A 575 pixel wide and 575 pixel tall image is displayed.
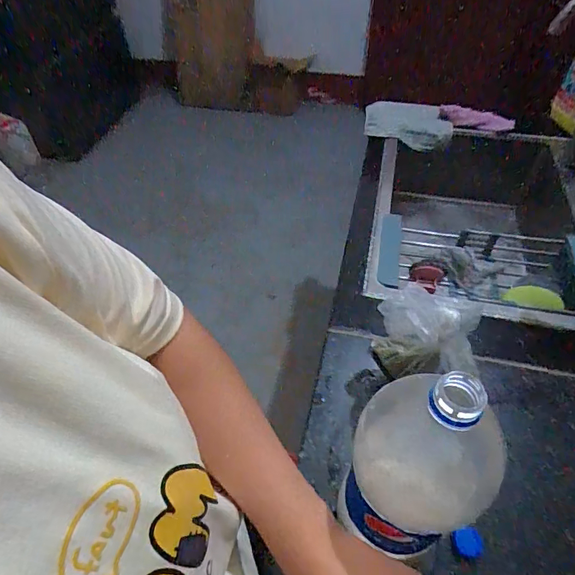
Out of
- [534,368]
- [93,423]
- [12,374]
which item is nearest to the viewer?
[12,374]

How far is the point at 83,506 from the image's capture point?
191mm

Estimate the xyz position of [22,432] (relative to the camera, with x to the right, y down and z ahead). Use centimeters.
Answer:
(-11.5, 6.3, 18.0)

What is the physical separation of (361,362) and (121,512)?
17.76 inches

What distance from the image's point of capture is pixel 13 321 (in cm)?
18.9

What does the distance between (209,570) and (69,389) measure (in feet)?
0.477

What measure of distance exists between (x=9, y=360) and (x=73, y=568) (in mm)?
97

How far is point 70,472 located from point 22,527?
26mm

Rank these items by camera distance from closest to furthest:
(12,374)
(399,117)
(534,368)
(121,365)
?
(12,374), (121,365), (534,368), (399,117)

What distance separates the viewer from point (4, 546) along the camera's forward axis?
166mm

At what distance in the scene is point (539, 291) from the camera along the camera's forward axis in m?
0.707

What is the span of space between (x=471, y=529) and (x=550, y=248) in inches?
23.30

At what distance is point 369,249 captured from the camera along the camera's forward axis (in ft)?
2.639

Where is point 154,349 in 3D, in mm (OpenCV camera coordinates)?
(-99, 46, 306)

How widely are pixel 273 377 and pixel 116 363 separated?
412 millimetres

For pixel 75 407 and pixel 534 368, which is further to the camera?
pixel 534 368

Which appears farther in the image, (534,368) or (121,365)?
(534,368)

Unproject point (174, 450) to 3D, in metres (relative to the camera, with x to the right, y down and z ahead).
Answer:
(-0.065, 0.093, 0.236)

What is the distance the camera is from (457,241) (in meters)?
0.830

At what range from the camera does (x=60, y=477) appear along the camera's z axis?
186 millimetres

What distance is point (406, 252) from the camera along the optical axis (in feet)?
2.865

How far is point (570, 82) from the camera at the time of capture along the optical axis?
1.028 metres
